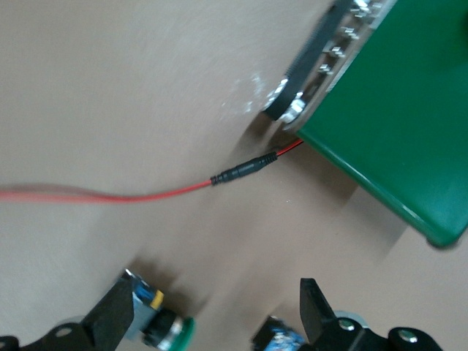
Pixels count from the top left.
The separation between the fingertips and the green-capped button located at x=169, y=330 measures 9.7 cm.
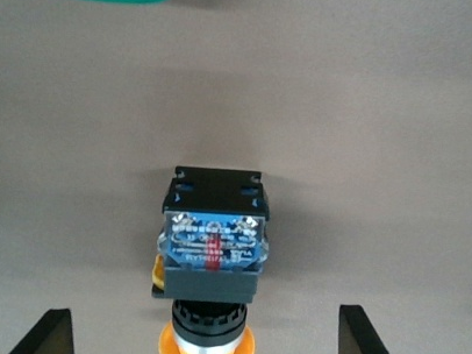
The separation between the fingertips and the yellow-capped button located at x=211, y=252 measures 3.1 cm.
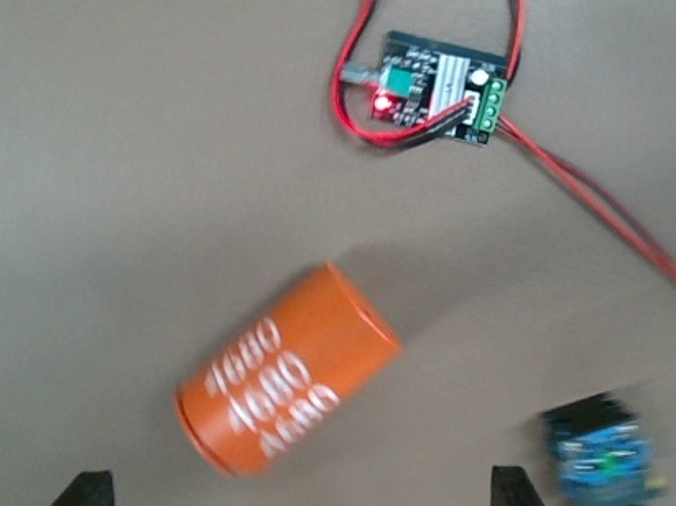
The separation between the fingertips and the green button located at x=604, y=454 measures 15.6 cm.
